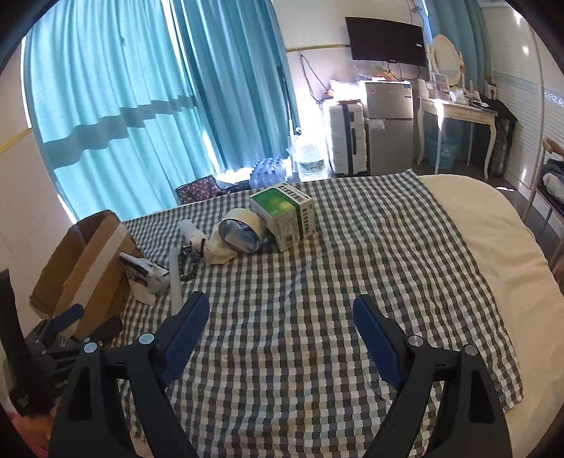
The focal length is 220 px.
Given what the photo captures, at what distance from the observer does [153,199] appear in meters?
1.187

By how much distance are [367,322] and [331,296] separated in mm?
199

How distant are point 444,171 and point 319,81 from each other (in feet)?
4.436

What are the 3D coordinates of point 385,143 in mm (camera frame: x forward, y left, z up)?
(1404, -776, 697)

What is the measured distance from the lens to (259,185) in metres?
1.637

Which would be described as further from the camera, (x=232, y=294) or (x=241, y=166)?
(x=241, y=166)

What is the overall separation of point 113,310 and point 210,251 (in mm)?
238

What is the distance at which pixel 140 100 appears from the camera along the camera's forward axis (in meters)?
0.995

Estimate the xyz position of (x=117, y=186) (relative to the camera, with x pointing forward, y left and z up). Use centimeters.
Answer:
(90.3, 89.0, 26.9)

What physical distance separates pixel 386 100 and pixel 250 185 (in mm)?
1231

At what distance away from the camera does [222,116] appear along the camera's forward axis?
179.0 cm

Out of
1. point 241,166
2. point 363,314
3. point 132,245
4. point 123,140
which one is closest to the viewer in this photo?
point 363,314

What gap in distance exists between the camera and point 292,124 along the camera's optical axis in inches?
69.96

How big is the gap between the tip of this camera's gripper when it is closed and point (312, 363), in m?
0.154

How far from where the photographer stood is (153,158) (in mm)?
1189

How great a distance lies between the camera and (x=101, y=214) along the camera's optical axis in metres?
0.349

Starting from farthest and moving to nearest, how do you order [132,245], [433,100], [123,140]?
[433,100]
[123,140]
[132,245]

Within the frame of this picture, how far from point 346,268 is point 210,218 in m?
0.316

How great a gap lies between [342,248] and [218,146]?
201.1cm

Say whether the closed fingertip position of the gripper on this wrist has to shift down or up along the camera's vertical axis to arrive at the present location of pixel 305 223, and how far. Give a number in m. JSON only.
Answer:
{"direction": "up", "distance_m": 0.056}

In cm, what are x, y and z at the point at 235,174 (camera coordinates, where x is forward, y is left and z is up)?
(204.3, 45.9, 59.8)

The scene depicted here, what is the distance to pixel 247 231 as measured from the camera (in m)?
0.381

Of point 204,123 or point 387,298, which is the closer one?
point 387,298

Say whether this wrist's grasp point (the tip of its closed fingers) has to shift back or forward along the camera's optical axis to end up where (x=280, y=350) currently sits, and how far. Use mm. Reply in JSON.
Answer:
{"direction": "forward", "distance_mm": 112}

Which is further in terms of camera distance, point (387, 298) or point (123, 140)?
point (123, 140)

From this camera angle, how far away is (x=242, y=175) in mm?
1999

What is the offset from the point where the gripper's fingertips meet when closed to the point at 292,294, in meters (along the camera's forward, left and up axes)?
(0.162, -0.013, -0.044)
